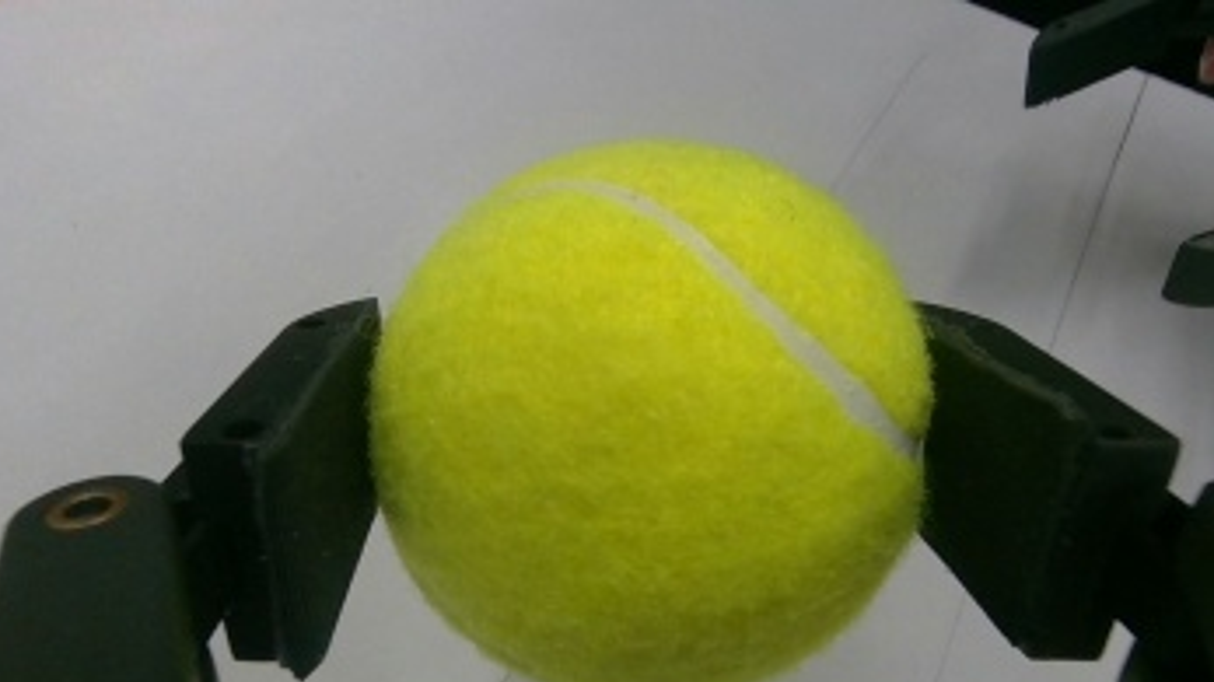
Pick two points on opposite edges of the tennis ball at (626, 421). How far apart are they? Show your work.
Actual span ≈ 6.7 cm
Opposite edges: (372, 421), (925, 421)
Apparent span = 925 - 372 = 553 px
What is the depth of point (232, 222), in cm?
24.1
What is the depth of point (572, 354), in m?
0.080
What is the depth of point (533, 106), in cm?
29.3
